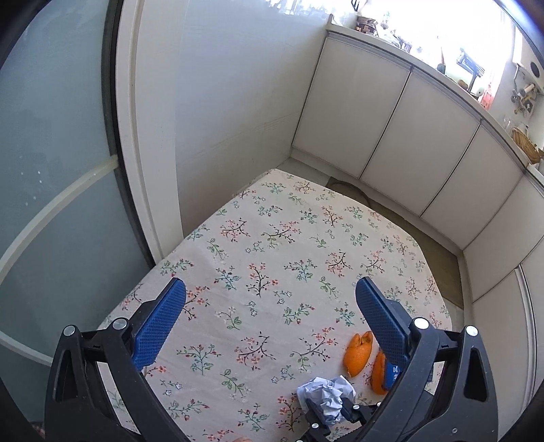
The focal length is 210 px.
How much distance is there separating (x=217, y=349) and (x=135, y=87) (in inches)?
12.46

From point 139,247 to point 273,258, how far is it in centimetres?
22.6

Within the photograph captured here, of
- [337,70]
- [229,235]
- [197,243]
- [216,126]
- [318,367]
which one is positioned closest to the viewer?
[318,367]

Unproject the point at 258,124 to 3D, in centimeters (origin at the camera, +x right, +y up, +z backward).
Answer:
(-4.4, 32.5, -64.9)

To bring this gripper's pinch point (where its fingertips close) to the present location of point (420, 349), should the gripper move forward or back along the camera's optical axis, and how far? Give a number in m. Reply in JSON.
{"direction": "back", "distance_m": 0.083}

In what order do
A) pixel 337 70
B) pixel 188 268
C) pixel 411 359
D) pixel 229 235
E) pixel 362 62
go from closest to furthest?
pixel 411 359
pixel 188 268
pixel 229 235
pixel 362 62
pixel 337 70

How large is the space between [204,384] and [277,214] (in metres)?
0.336

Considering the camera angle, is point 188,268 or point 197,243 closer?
point 188,268

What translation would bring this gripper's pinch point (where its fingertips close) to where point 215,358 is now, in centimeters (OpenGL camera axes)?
(-7.4, -14.4, -9.6)

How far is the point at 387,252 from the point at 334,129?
2.321 feet

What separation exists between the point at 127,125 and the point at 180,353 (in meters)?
0.276

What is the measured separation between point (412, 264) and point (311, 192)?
1.023 feet

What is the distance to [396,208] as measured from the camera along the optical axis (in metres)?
0.993

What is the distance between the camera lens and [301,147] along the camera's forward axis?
105.9cm

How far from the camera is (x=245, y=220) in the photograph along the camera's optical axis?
1.319ft

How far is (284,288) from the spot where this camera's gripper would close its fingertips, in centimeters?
20.7

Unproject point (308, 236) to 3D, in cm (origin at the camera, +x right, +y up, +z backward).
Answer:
(7.1, -2.7, -40.3)

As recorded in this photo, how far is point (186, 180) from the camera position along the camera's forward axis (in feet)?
1.568

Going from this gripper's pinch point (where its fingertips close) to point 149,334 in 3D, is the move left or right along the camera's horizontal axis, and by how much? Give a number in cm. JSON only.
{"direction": "left", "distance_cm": 4.8}

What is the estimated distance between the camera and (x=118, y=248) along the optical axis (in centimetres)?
24.3

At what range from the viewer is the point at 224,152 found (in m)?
0.569

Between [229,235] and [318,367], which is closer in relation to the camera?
[318,367]

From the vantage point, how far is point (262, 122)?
66.5 cm

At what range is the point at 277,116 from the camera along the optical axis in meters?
0.738

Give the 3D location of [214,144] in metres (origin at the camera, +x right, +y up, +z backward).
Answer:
(-0.148, 0.202, -0.506)

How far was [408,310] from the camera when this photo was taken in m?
0.334

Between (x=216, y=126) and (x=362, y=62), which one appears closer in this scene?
(x=216, y=126)
